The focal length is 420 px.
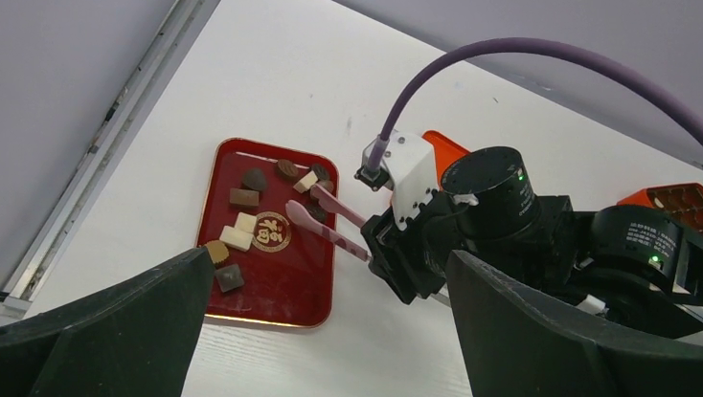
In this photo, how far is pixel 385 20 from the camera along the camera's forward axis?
811 mm

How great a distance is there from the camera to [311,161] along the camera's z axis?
23.14 inches

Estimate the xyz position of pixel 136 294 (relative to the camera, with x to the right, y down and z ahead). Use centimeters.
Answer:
(-5.1, 2.3, 9.6)

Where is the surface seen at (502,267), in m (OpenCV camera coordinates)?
(0.105, 0.048, 0.290)

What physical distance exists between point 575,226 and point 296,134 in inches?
16.46

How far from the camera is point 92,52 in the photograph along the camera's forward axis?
49.3 centimetres

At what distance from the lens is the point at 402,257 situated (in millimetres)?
371

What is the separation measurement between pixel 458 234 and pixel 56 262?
0.428 meters

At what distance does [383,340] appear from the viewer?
20.26 inches

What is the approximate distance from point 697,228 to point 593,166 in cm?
20.8

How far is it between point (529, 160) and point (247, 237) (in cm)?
53.3

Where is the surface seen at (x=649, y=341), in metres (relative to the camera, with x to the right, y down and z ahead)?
(0.052, 0.025, 0.071)

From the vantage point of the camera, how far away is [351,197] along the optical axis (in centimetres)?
59.6

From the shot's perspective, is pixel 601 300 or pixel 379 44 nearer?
pixel 601 300

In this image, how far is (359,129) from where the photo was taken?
65.9 centimetres

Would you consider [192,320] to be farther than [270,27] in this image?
No

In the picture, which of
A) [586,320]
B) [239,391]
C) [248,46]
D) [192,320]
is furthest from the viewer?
[248,46]

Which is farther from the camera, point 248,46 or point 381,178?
point 248,46

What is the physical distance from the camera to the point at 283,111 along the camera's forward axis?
627mm

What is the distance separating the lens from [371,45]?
75.9cm

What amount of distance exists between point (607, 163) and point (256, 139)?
69.2 cm

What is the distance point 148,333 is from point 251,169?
45.0cm

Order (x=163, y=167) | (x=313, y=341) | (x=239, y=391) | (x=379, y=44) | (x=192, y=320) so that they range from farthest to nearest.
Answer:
(x=379, y=44)
(x=163, y=167)
(x=313, y=341)
(x=239, y=391)
(x=192, y=320)
